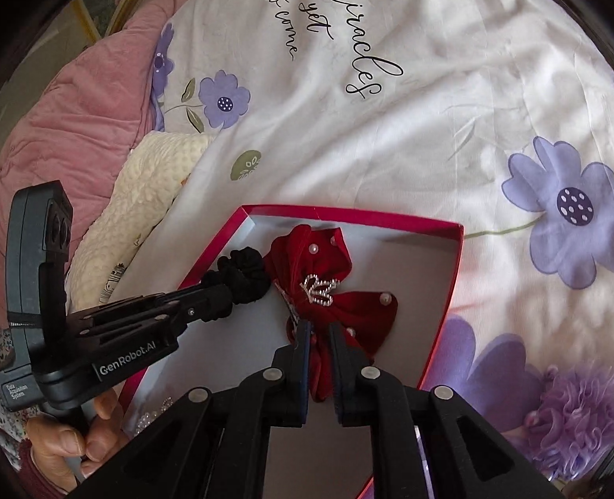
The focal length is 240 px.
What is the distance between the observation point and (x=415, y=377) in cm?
10.6

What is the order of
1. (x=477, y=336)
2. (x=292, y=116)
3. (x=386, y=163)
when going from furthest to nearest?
(x=292, y=116)
(x=386, y=163)
(x=477, y=336)

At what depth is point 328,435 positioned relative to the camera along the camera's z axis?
0.104 metres

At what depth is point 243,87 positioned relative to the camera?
0.357 meters

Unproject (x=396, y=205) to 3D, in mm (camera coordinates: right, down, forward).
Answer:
(72, -36, 184)

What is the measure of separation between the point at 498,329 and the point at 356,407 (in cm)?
11.7

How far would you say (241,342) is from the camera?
0.555 ft

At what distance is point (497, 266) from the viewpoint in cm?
13.2

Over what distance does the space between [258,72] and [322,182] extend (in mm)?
265

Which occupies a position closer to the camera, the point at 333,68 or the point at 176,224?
the point at 333,68

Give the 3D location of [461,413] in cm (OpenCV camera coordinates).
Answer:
(4.4, 4.6, 4.7)

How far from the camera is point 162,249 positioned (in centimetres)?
30.6

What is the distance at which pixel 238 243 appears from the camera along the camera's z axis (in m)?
0.242

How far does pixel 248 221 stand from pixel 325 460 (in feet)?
0.733

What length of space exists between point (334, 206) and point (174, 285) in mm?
201

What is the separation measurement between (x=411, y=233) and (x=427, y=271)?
0.029 metres

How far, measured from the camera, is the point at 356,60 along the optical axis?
241mm

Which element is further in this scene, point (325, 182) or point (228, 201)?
point (228, 201)

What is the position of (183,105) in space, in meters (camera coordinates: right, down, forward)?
(-0.287, -0.337, 0.437)

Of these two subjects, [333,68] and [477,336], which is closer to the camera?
[477,336]

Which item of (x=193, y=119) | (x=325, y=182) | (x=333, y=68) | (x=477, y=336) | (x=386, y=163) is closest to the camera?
(x=477, y=336)

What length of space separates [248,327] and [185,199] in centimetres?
27.5

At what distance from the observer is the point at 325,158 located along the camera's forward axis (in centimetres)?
24.4
